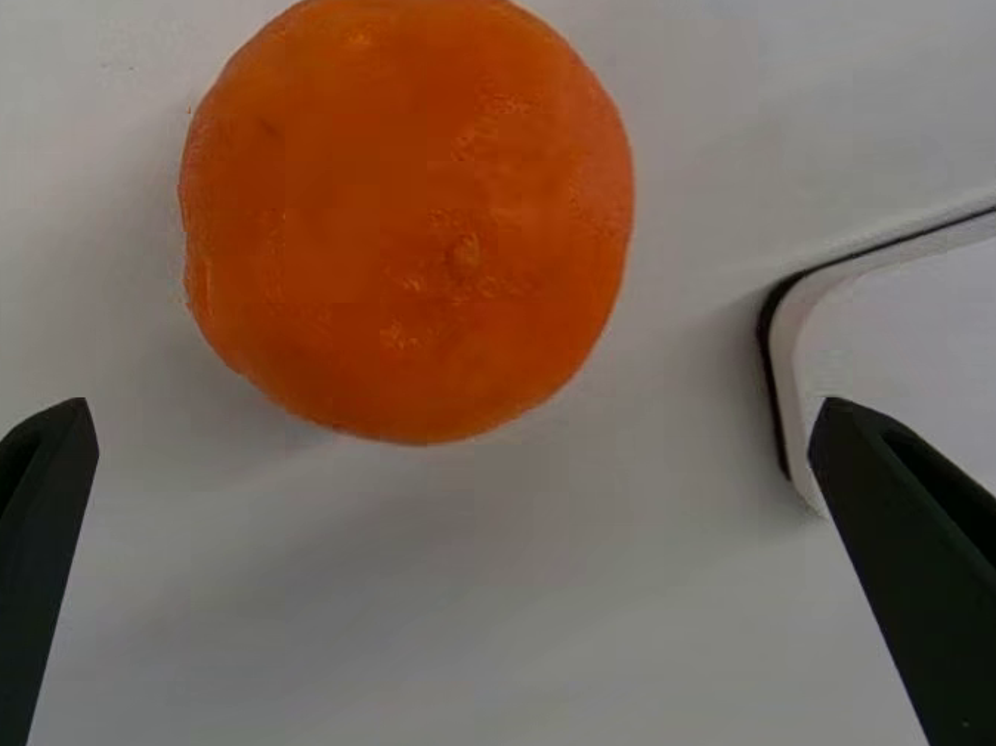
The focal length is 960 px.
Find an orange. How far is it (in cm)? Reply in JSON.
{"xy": [408, 213], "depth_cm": 12.5}
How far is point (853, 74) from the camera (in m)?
0.198
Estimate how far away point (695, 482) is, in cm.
22.7
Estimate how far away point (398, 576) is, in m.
0.226
